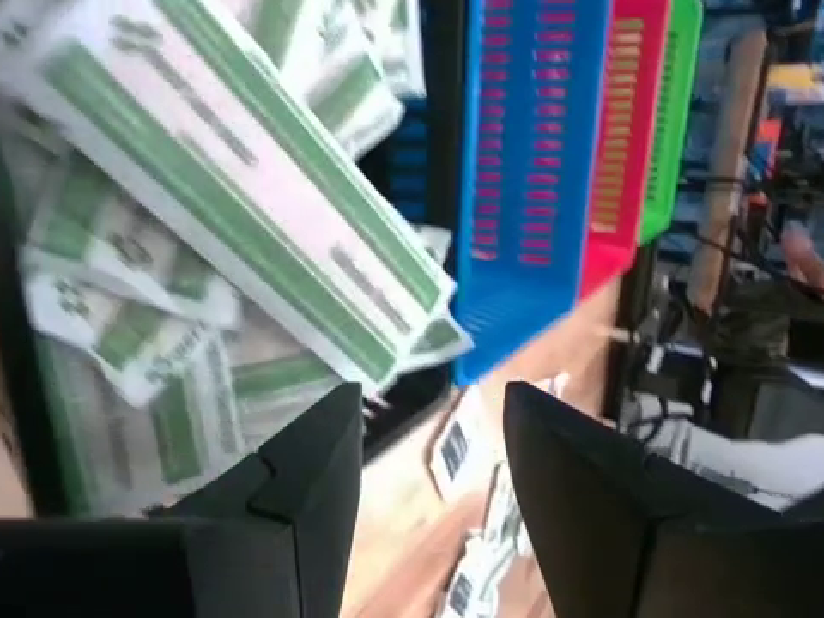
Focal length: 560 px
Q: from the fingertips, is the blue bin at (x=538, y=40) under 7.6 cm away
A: No.
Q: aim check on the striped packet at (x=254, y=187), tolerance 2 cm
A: No.
